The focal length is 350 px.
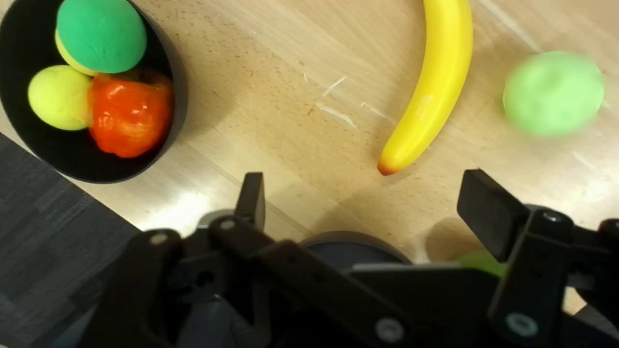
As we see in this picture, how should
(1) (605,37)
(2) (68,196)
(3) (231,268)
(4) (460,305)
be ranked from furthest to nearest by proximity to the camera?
(2) (68,196)
(1) (605,37)
(3) (231,268)
(4) (460,305)

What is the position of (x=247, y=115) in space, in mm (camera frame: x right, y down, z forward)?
(-65, -62, 369)

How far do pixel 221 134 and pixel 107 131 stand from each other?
10.7 centimetres

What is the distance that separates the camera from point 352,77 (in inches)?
13.44

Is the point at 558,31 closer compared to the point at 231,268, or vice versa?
the point at 231,268

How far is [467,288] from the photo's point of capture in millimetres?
86

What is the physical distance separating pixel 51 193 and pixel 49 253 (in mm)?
268

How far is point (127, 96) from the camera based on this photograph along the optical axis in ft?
1.005

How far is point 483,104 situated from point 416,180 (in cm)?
9.2

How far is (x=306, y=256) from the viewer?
8.9 cm

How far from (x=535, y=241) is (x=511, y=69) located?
27.3 centimetres

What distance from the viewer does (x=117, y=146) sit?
0.325 meters

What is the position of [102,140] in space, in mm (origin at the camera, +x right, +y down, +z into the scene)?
(-189, -32, 322)

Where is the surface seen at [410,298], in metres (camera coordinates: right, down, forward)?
(0.024, 0.029, 0.084)

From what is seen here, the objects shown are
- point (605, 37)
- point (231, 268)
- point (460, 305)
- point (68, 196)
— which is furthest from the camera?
point (68, 196)

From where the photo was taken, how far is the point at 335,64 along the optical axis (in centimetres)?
34.2

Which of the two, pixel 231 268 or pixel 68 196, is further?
pixel 68 196

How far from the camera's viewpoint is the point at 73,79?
12.41 inches

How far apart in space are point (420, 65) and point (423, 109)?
52 mm

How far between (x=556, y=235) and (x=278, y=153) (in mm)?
291

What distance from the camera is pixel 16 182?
4.645 feet

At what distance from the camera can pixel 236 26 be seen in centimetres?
35.5

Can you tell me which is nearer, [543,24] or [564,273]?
[564,273]
